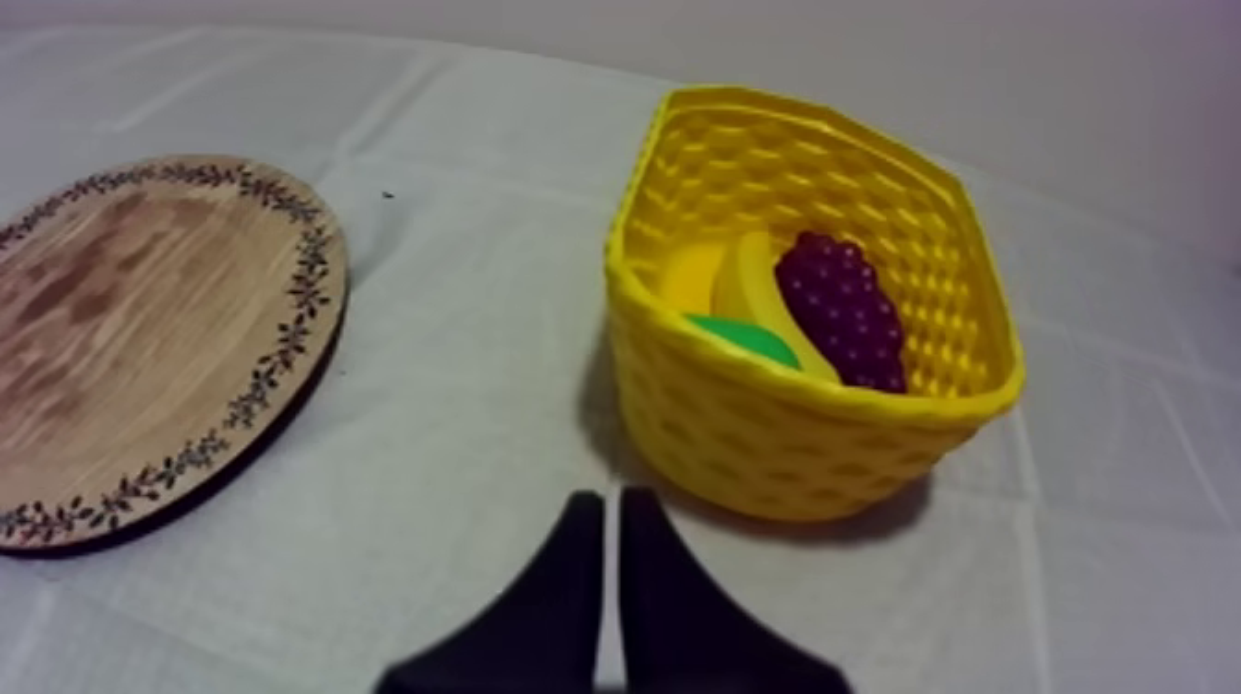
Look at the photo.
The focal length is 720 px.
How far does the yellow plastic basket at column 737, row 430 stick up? Around 10.7 centimeters.
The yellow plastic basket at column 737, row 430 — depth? Around 26.2 centimeters.
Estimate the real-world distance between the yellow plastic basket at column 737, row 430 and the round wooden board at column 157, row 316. Around 31.3 centimeters.
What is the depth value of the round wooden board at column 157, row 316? Around 33.1 centimeters.
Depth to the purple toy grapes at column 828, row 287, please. Around 37.5 centimeters.
